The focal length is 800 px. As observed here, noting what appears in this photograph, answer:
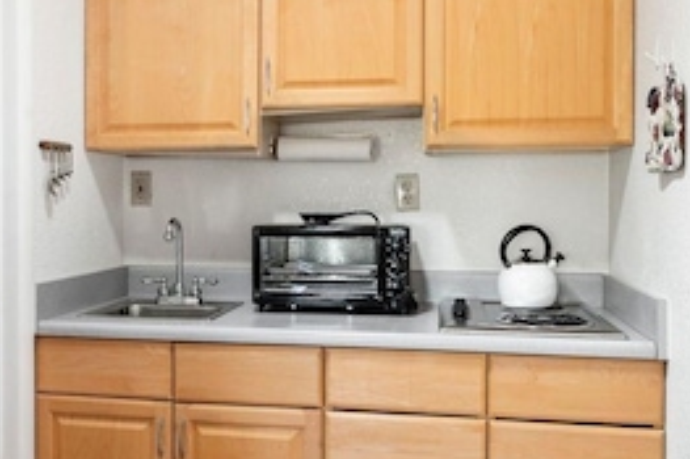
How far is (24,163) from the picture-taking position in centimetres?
208

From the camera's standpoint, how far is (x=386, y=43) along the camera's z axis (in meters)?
2.32

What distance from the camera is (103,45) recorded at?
2.44m

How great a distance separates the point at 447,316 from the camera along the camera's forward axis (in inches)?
91.4

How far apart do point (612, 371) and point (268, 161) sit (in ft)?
4.25

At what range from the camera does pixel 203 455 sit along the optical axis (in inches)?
83.1

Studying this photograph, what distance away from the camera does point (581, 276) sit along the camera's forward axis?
8.58 ft

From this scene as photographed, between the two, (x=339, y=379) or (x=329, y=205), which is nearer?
(x=339, y=379)

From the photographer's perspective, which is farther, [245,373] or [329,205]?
[329,205]

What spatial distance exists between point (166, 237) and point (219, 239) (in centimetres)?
18

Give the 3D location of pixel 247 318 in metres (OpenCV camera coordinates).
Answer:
(-0.29, 0.25, 2.28)

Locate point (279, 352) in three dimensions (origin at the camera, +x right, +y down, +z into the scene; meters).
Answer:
(-0.18, 0.32, 2.08)

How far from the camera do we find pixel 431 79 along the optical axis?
7.56ft

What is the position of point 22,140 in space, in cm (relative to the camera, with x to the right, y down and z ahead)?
(-88, -24, 207)

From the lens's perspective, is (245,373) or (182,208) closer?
(245,373)

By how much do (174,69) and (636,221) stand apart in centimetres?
139

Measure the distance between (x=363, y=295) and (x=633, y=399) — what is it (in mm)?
783

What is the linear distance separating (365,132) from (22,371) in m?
1.32

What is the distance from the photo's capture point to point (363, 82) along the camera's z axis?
7.68 ft

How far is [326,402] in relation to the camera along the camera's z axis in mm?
2076

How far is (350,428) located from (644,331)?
2.51 feet
